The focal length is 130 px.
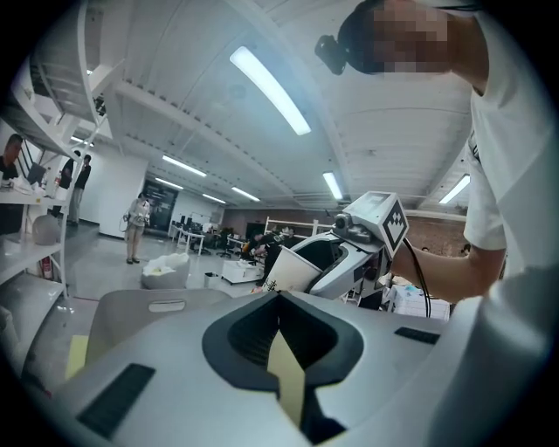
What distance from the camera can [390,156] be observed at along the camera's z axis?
1802mm

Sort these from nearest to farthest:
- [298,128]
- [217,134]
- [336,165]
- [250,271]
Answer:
[298,128], [217,134], [336,165], [250,271]

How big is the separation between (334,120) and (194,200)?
5.811 m

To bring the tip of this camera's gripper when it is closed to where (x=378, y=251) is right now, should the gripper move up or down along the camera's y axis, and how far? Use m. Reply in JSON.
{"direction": "up", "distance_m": 0.022}

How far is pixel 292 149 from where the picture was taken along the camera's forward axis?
8.057 ft

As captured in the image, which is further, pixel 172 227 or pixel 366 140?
pixel 172 227

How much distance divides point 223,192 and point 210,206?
0.863 m

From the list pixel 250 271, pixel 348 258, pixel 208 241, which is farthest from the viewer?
pixel 208 241

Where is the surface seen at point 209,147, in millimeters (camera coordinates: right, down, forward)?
(-1681, -1893, 2724)

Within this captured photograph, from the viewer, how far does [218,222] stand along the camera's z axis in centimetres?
555.5

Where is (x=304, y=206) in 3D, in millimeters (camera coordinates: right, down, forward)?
(944, -710, 4756)

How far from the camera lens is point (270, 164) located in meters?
3.154

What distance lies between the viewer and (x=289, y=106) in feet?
3.802

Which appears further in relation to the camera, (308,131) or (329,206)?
(329,206)

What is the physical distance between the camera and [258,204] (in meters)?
5.519

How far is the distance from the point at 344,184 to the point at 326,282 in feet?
12.371

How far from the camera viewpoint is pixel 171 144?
2.584 m

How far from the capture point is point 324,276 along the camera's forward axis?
0.144 meters

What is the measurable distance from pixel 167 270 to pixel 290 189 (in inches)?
157.79

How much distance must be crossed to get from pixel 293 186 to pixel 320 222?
5.095 feet

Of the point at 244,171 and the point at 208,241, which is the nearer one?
the point at 244,171

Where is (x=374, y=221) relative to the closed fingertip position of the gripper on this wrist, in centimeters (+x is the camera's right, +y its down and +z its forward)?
(11.0, -5.9, 3.2)

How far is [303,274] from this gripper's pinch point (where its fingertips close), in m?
0.049

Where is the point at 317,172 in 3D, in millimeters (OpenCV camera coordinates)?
(959, -1321, 3063)

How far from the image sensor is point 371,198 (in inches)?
7.01

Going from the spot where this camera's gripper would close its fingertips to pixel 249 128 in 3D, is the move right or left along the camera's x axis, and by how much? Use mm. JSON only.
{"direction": "left", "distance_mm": 536}

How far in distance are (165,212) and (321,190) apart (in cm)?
657.6
